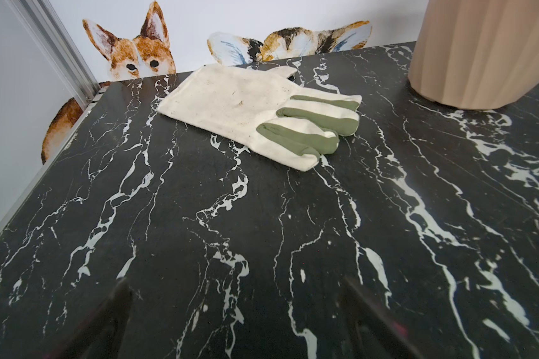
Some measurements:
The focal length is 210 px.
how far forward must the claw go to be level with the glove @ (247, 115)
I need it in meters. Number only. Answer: 0.213
